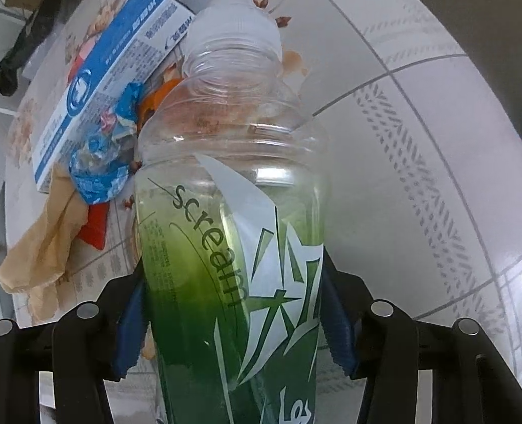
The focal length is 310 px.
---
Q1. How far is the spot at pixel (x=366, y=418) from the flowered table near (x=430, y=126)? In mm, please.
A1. 118 mm.

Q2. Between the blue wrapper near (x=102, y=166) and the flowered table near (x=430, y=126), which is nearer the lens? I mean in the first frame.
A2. The flowered table.

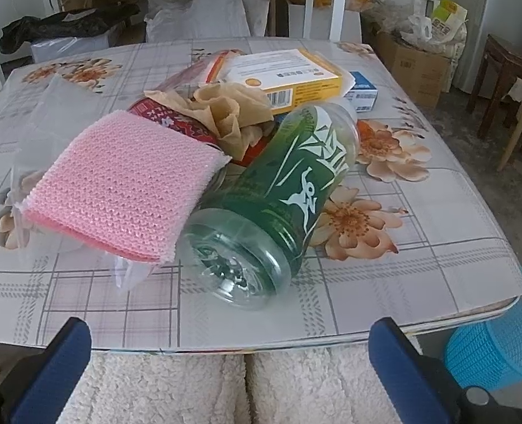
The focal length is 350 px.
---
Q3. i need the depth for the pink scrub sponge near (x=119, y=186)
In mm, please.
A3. 160 mm.

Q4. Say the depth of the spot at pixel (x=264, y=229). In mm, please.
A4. 174 mm.

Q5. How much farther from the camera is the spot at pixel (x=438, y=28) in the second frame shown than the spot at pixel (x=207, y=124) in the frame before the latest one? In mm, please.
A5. 1333 mm.

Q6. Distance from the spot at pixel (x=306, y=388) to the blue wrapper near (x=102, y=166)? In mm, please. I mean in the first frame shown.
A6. 188 mm.

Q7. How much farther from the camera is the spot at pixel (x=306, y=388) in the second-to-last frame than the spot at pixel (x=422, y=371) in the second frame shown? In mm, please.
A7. 24 mm.

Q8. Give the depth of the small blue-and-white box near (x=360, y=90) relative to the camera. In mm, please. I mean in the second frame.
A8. 372 mm.

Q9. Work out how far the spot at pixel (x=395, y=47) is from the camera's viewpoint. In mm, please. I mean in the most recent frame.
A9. 1305 mm.

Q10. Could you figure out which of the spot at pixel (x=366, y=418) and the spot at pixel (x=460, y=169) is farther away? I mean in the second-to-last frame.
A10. The spot at pixel (x=460, y=169).

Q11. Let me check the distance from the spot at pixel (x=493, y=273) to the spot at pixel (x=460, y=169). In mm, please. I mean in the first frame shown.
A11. 47 mm.

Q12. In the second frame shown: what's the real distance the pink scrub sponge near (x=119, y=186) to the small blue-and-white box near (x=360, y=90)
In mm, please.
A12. 310 mm.

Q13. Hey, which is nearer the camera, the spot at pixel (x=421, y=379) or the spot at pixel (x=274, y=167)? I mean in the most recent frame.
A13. The spot at pixel (x=421, y=379).

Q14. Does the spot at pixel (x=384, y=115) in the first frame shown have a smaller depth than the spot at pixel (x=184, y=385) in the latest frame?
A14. Yes.

